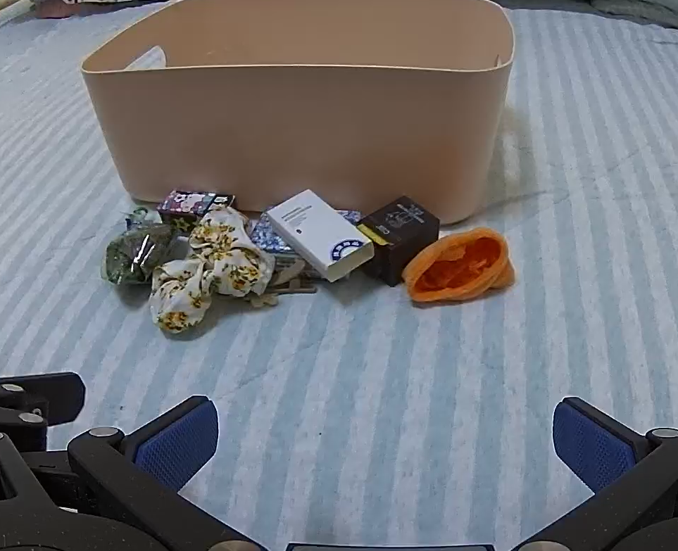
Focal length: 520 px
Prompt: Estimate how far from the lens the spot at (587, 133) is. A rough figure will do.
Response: Approximately 42 cm

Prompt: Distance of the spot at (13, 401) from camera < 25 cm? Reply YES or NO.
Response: YES

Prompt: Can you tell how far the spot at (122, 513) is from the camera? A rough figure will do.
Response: Approximately 7 cm

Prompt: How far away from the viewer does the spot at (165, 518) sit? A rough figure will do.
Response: Approximately 7 cm

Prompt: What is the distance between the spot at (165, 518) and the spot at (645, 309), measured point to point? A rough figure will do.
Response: Approximately 30 cm

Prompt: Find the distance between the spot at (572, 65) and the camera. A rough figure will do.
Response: Approximately 53 cm

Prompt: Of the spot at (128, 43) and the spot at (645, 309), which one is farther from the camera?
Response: The spot at (128, 43)

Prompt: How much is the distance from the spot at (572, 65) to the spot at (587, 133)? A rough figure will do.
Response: Approximately 17 cm

